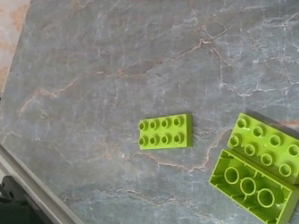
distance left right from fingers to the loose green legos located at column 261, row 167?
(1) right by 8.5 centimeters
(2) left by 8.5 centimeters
(1) right by 8.5 centimeters

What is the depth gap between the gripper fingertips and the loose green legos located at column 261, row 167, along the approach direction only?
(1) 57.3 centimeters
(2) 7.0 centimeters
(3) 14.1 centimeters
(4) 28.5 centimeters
(3) 14.1 centimeters

